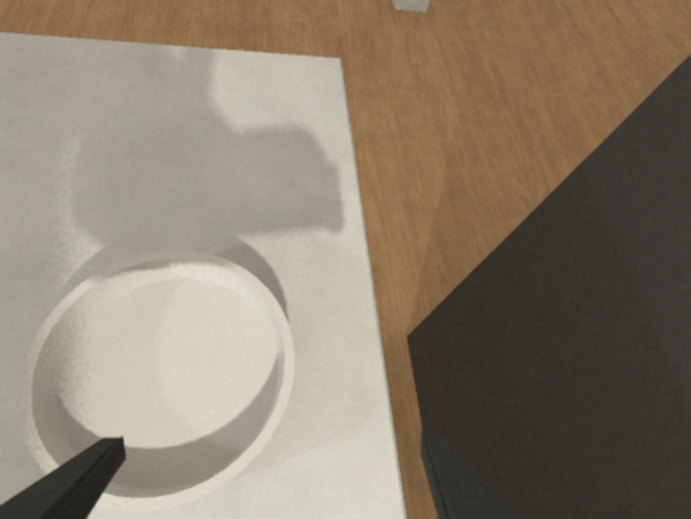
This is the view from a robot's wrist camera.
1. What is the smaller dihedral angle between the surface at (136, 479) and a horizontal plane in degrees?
~0 degrees
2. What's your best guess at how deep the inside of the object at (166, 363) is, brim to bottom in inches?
~0.8 inches
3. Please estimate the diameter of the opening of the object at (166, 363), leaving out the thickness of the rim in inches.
~4.2 inches
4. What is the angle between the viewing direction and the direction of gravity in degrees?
~29 degrees
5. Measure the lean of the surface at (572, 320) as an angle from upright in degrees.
~0 degrees
